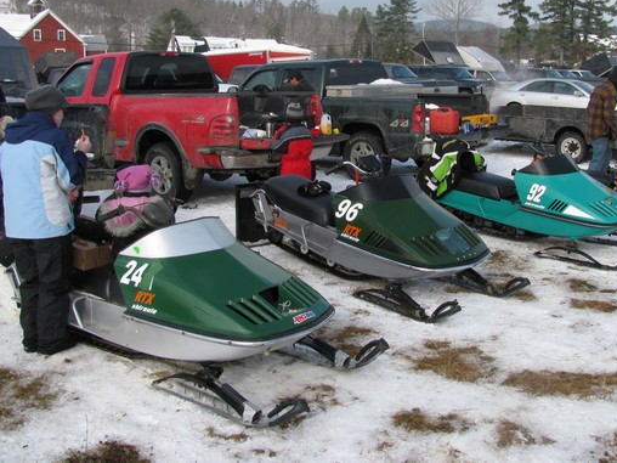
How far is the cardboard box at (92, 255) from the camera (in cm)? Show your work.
Opposite edges: (73, 255), (113, 255)
True size: about 26.0 cm
Size in the image = 113 - 73 = 40 px
Focal length: about 680 px
Depth = focal length * true size / size in the image = 680 * 26.0 / 40 = 442.0 cm
